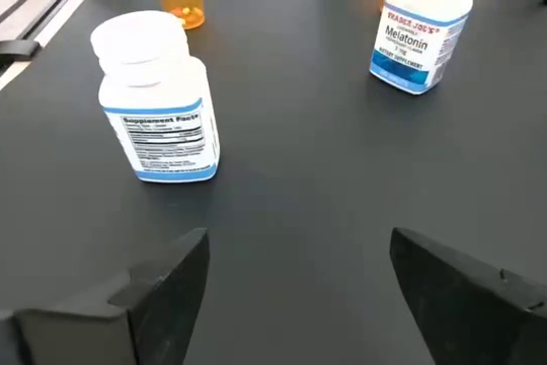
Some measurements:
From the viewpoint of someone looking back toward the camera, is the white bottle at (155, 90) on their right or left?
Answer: Right.
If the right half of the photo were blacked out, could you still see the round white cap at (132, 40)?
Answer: Yes.
